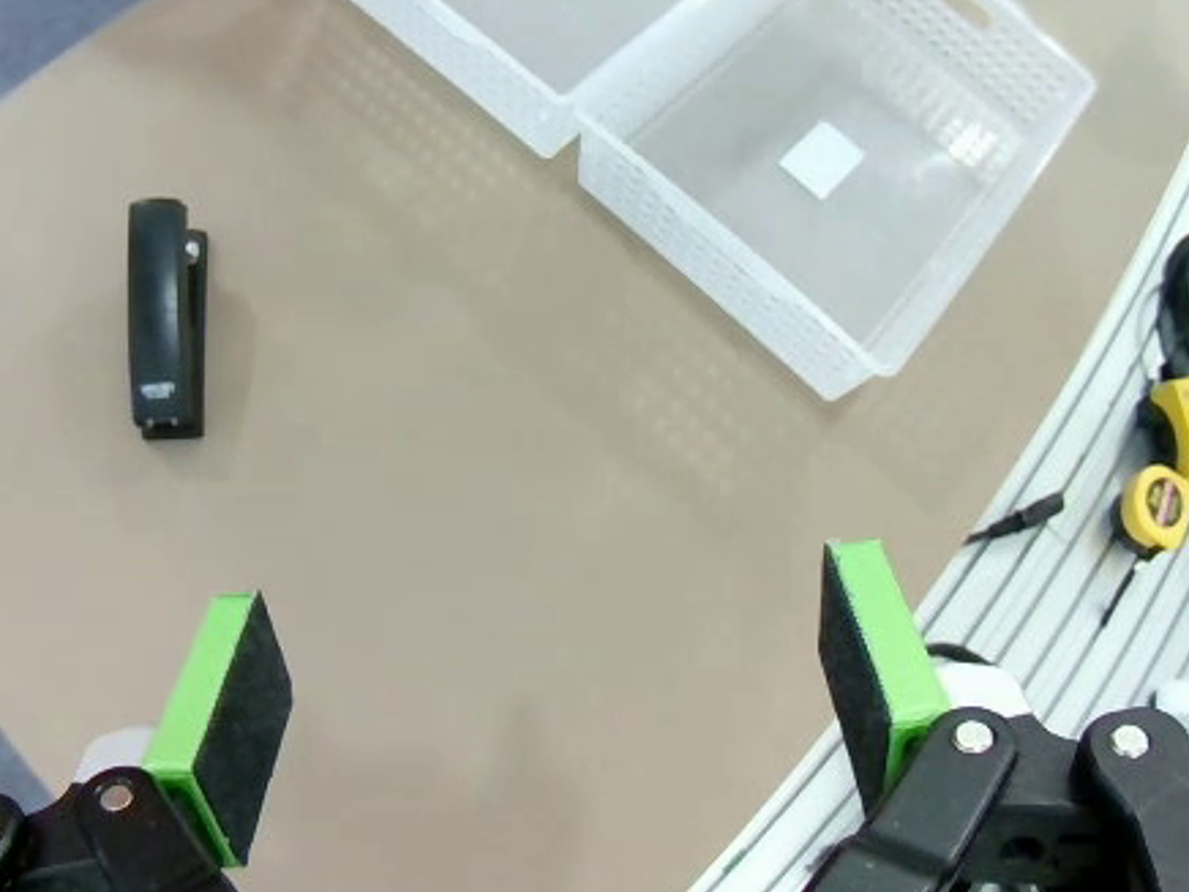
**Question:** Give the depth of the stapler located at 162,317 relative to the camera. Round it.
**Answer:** About 47 cm

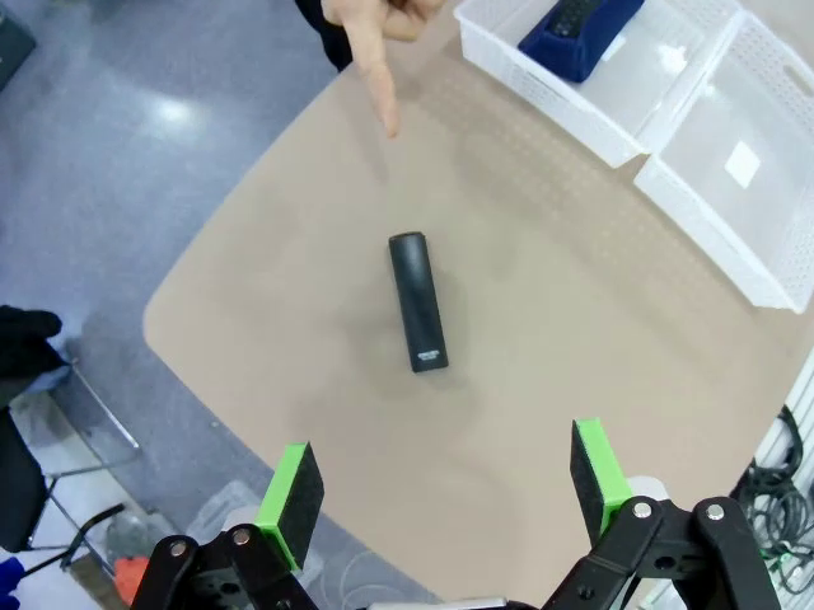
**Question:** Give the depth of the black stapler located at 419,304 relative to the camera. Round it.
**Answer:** About 36 cm

